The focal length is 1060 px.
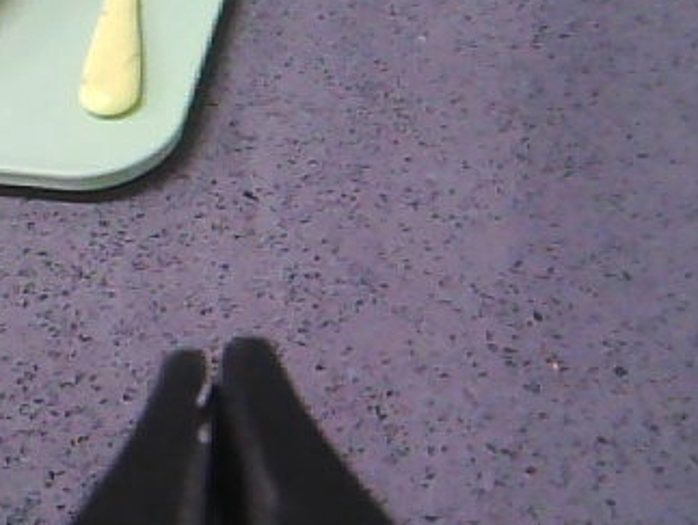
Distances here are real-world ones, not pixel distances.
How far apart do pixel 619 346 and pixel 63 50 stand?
0.23m

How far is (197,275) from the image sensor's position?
0.33m

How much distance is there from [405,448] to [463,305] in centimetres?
5.4

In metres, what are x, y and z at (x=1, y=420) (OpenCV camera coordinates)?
(-0.096, 0.044, 0.293)

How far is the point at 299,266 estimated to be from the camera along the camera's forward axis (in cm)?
33.7

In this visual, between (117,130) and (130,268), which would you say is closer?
(130,268)

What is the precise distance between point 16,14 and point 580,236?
242 millimetres

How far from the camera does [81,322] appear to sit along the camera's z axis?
0.32 m

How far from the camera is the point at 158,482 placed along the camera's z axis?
3.38 inches

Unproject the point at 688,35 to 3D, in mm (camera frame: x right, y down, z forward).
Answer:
(131, -89, 430)

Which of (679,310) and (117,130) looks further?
(117,130)

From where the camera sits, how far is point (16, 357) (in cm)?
30.7

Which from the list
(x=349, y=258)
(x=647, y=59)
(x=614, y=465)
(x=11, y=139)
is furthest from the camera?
(x=647, y=59)

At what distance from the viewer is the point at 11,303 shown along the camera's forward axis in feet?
1.05

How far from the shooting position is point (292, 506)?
0.08m

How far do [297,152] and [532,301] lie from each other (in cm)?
9.7

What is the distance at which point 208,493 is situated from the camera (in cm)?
8.7

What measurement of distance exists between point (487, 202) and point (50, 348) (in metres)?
0.15

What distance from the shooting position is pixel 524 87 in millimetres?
404

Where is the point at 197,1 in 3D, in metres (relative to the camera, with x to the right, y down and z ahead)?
(-0.062, -0.108, 0.432)

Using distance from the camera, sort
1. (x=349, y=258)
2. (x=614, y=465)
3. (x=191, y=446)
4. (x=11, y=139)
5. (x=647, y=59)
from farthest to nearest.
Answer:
(x=647, y=59) > (x=11, y=139) > (x=349, y=258) > (x=614, y=465) > (x=191, y=446)

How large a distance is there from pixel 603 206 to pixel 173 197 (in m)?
0.14
